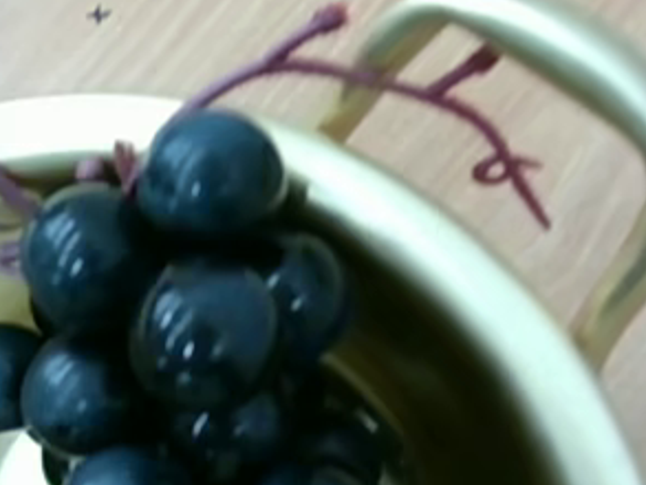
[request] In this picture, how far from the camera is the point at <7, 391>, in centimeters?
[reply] roughly 12.8 cm
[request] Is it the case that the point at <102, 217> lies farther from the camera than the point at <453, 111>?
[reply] no
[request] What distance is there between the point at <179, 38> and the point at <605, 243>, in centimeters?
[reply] roughly 11.2 cm
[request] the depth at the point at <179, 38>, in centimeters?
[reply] roughly 21.5 cm
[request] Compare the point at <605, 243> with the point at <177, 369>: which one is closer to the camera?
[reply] the point at <177, 369>
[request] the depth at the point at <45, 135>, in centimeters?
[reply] roughly 12.8 cm
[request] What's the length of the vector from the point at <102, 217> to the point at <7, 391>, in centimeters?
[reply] roughly 3.7 cm
